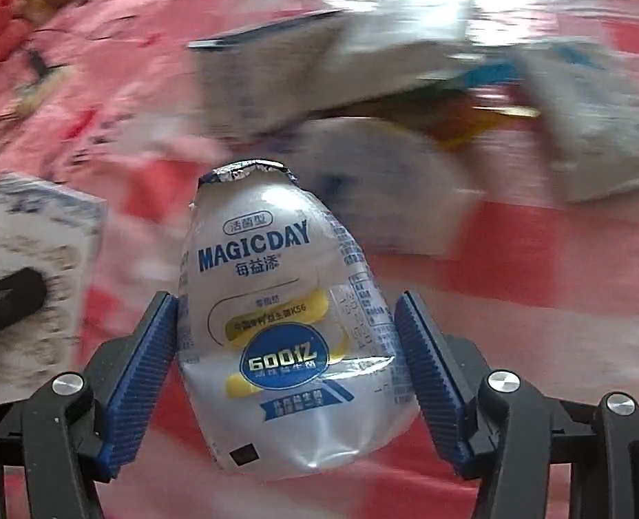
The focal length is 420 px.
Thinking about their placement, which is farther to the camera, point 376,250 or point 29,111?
point 29,111

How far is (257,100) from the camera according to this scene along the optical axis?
21.4cm

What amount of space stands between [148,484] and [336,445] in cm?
13.6

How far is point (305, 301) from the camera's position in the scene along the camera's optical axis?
0.111 m

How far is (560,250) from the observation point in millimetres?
183

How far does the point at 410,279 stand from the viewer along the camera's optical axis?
0.199m

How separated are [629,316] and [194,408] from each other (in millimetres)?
181

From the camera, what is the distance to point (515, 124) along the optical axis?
0.758 ft

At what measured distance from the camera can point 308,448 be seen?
8.9 cm

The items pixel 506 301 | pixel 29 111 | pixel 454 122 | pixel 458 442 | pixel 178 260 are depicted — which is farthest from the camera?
pixel 29 111

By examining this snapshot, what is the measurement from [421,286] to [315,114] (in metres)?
0.122

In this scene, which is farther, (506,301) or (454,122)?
(454,122)

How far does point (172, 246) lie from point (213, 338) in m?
0.157

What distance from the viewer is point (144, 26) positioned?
2.608 ft

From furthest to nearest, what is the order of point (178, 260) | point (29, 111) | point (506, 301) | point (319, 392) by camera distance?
1. point (29, 111)
2. point (178, 260)
3. point (506, 301)
4. point (319, 392)

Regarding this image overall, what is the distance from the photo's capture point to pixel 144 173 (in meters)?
0.296

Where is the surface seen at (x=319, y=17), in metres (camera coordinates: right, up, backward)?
(0.002, 0.155, -0.242)

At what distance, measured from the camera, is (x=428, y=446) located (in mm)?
157

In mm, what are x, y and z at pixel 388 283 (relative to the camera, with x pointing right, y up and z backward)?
(33, -12, -201)

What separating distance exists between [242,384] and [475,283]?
0.129m

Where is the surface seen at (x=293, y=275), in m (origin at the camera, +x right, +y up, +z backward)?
(-0.007, -0.004, -0.112)

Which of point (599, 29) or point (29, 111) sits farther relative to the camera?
point (29, 111)

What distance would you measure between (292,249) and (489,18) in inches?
12.18
